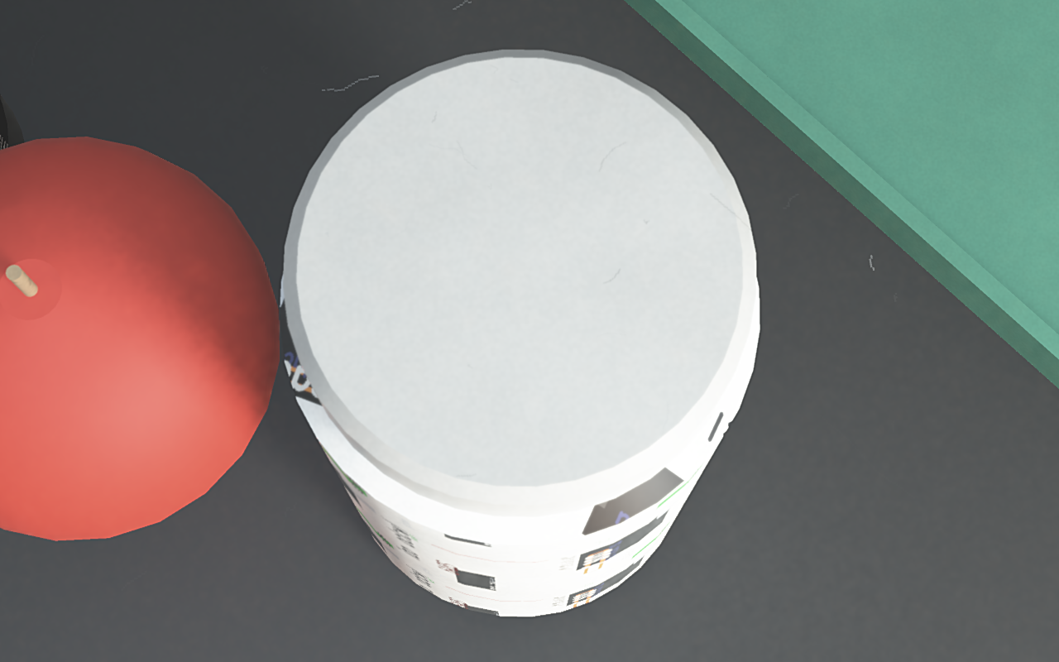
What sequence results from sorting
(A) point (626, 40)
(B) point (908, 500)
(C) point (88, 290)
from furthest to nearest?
(A) point (626, 40) → (B) point (908, 500) → (C) point (88, 290)

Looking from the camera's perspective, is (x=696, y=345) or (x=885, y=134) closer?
(x=696, y=345)

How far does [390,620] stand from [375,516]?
0.081m

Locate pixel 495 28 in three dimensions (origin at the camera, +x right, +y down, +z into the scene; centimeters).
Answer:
(-0.7, -6.4, 38.7)

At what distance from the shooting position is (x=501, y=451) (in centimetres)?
23.2

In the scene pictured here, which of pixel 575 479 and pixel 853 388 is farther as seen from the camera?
pixel 853 388

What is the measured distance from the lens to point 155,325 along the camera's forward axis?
0.306m

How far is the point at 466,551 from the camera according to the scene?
26.3 centimetres

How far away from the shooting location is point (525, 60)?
0.245 metres

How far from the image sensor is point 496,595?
315 mm

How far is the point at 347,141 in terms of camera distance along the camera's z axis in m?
0.242

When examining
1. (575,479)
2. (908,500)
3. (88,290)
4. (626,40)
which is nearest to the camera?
(575,479)

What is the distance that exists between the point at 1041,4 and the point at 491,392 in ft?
0.671

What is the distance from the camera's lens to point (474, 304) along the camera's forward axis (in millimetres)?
236

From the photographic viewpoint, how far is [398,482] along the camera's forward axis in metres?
0.243

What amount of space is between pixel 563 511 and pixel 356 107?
6.41 inches

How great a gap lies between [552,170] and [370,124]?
0.082 feet

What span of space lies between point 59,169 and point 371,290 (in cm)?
10.1

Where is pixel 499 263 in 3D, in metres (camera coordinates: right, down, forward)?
(-0.004, -0.009, 0.238)

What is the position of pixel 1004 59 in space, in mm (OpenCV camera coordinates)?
(100, -57, 383)

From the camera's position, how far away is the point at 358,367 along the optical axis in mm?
234

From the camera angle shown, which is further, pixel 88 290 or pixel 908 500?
pixel 908 500

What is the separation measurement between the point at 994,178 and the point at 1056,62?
0.097 ft
